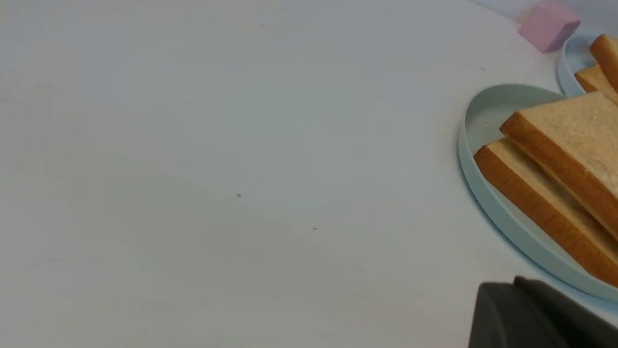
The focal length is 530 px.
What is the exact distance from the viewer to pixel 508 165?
1.082ft

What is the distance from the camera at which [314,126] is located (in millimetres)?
333

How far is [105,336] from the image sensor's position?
200 mm

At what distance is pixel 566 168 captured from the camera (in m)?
0.316

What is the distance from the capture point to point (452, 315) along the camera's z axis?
0.266 m

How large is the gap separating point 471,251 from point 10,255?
0.228 m

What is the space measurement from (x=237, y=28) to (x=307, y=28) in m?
0.060

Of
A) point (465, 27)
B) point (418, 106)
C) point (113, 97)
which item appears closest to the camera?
point (113, 97)

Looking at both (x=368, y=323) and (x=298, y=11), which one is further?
(x=298, y=11)

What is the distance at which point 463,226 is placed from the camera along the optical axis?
0.315 metres

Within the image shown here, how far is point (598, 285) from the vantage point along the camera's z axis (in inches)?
11.51

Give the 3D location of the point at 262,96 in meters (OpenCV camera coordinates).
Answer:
(-0.029, -0.049, 0.337)

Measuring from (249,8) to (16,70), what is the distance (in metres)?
0.179

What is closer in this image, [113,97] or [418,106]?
[113,97]

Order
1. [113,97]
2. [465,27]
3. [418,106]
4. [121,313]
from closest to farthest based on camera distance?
[121,313], [113,97], [418,106], [465,27]

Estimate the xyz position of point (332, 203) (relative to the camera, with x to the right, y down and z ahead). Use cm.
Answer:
(1.3, 1.6, 29.2)

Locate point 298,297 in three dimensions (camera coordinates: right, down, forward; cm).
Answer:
(-0.5, 5.6, 24.2)

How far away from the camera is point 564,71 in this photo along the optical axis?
1.548 ft

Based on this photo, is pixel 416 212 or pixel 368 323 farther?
pixel 416 212

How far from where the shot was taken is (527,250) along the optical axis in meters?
0.305

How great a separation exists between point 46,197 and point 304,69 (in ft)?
0.650

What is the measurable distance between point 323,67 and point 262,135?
9.8 cm

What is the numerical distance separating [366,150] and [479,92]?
0.109 metres
